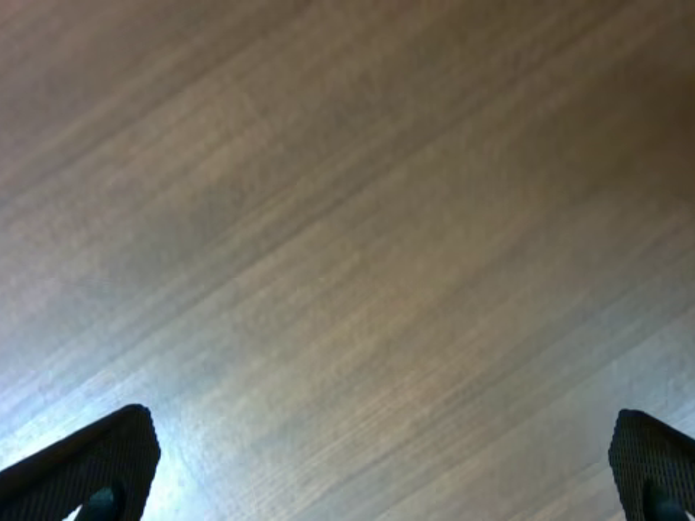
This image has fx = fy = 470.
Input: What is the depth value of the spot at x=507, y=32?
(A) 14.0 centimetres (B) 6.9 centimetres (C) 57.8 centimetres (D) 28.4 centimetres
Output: (D)
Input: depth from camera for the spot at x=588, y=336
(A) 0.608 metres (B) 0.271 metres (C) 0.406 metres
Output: (B)
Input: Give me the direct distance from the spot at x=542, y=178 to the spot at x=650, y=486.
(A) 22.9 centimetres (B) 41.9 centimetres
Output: (A)
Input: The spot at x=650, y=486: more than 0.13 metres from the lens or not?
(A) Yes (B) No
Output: (B)
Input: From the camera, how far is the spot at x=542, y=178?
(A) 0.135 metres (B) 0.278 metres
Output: (B)
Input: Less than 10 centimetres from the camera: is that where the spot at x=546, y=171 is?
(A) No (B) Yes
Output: (A)
